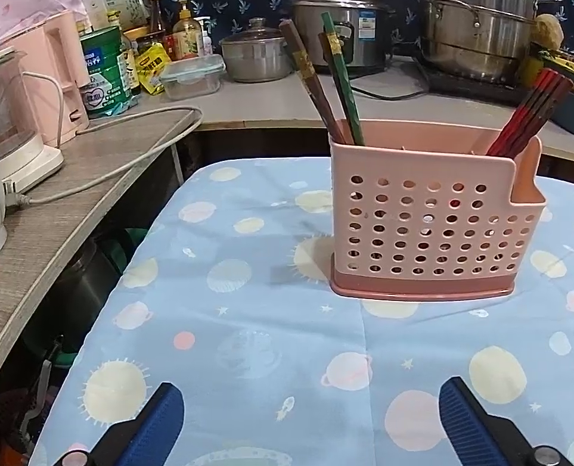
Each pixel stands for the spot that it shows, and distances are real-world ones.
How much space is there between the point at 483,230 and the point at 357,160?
0.121 meters

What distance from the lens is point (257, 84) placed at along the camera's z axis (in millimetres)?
817

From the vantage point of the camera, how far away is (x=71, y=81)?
0.537 metres

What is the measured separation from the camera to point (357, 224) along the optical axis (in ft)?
0.946

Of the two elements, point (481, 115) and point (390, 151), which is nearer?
point (390, 151)

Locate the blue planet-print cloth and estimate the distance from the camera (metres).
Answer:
(308, 431), 0.229 metres

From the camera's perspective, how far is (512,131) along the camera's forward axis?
231 millimetres

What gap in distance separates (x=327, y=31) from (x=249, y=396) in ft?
0.949

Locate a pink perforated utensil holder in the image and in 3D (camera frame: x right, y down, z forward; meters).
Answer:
(433, 229), at (0.115, -0.005, 0.272)

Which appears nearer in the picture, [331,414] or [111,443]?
[111,443]

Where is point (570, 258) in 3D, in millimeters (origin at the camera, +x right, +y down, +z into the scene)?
(335, 18, 339)

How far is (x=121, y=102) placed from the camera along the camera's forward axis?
73.8 centimetres

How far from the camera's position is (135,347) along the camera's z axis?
0.298 meters

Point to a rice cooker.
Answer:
(344, 32)

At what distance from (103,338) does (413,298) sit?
0.968 feet

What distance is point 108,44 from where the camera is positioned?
0.650m

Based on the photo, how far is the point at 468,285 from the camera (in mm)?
306

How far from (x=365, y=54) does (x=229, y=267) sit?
0.687 metres

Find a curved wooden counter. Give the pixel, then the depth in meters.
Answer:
[10,276], 0.297 meters

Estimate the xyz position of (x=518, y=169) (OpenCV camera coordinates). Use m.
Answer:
(0.214, -0.067, 0.292)

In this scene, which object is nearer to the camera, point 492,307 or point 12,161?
point 492,307
